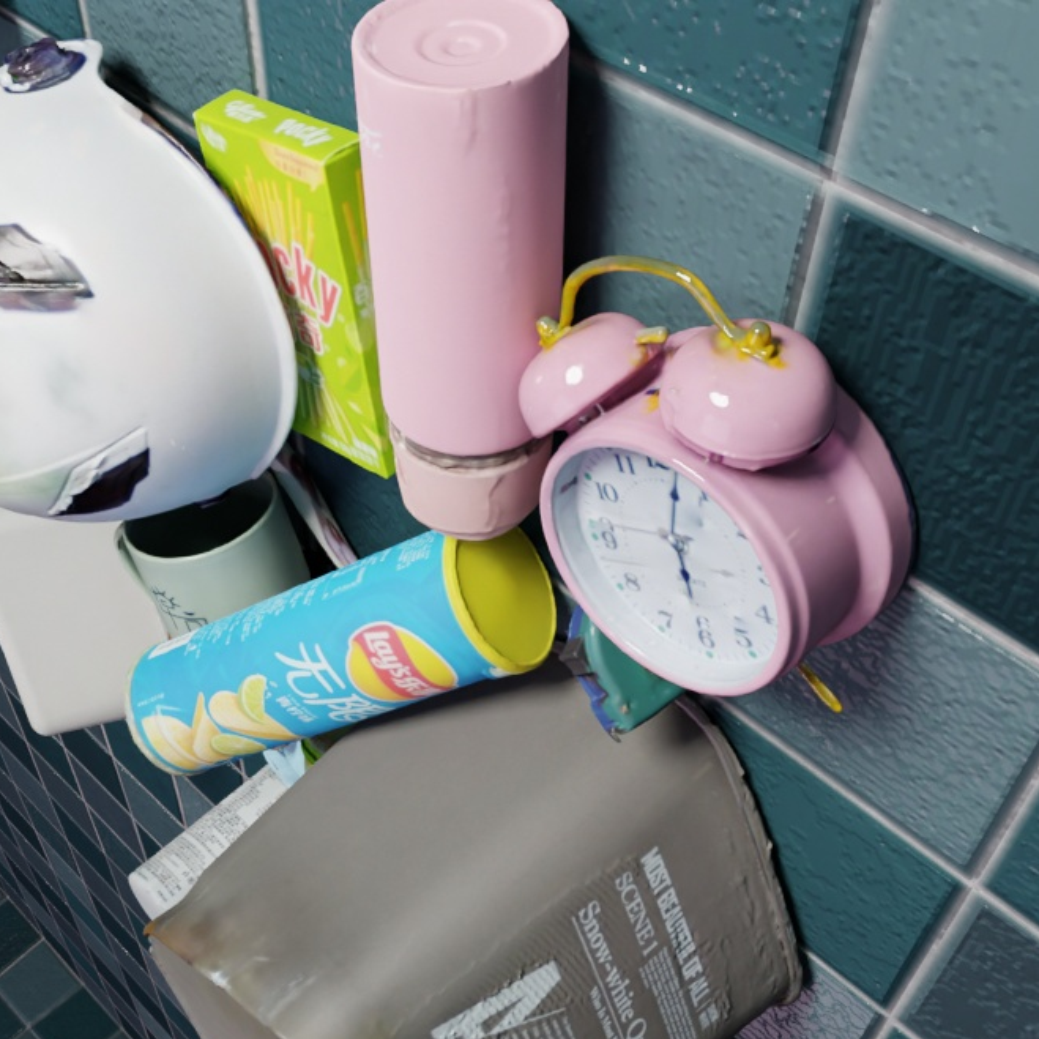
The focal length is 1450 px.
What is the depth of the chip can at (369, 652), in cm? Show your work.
Edge pixels: (127, 712), (551, 582)
Real size across the view ≈ 20.3 cm
Size in pixels = √((551 - 127)² + (712 - 582)²) = 443 px
Distance from the camera = focal length · real size / size in pixels = 1450 · 20.3 / 443 = 66.4 cm
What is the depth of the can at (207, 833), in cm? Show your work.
Edge pixels: (137, 901), (283, 784)
Real size across the view ≈ 12.9 cm
Size in pixels = √((283 - 137)² + (901 - 784)²) = 187 px
Distance from the camera = focal length · real size / size in pixels = 1450 · 12.9 / 187 = 100.0 cm
